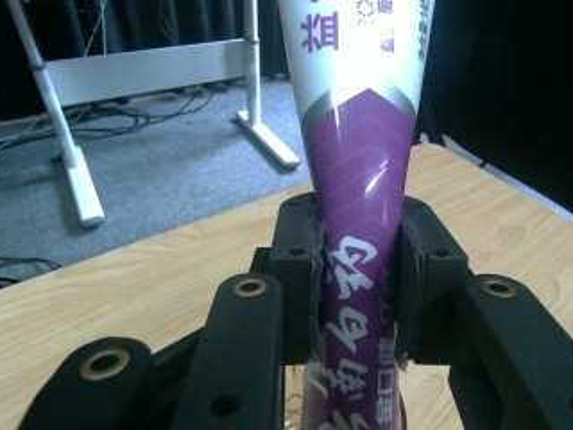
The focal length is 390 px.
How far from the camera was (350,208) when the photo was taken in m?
0.078

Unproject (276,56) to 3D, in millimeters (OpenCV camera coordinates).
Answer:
(-53, -918, 2259)

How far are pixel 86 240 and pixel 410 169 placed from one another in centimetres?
111.2

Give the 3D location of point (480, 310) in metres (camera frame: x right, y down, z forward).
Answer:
(0.032, 0.016, 0.062)

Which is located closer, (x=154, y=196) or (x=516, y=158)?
(x=516, y=158)

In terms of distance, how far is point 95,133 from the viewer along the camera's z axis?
1.781m

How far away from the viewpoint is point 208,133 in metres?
1.810

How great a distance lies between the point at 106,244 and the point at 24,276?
0.737 ft

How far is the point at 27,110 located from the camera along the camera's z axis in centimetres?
182.3

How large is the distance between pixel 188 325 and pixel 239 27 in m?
2.016

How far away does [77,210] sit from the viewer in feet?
4.387

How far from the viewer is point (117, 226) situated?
131.5 cm

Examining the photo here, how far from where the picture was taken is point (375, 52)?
74 millimetres

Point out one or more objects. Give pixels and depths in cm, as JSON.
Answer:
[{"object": "tube", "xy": [357, 223], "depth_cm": 7.8}]

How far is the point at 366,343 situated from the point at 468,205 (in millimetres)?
408

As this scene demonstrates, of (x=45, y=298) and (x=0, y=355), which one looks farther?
(x=45, y=298)

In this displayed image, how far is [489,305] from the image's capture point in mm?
63
